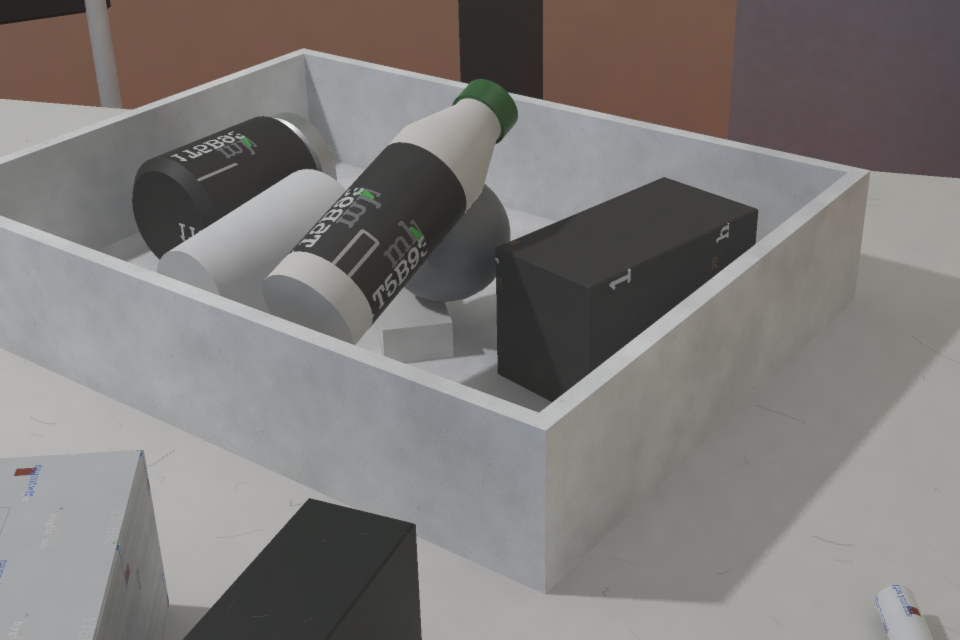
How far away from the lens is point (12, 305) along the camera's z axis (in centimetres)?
67.5

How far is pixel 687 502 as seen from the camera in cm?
56.8

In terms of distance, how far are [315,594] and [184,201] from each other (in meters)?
0.37

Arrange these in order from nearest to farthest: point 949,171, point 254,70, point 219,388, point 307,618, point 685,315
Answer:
point 307,618
point 685,315
point 219,388
point 254,70
point 949,171

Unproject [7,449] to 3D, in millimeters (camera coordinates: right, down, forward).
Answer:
(-217, 59, 615)

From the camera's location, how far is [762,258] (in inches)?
23.83

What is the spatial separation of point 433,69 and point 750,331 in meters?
3.27

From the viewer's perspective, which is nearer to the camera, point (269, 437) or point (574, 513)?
point (574, 513)

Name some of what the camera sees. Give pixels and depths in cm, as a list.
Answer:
- bottle (391, 217): 58.3 cm

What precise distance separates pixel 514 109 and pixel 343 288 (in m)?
0.14

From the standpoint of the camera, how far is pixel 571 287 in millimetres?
596

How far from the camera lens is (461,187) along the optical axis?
0.61 metres

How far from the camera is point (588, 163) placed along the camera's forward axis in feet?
2.59

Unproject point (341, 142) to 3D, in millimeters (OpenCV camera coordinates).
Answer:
(-94, -120, 907)

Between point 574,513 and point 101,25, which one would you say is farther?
point 101,25

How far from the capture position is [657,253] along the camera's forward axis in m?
0.62

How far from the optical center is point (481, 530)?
1.723 feet

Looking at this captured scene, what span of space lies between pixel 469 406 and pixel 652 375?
86 millimetres
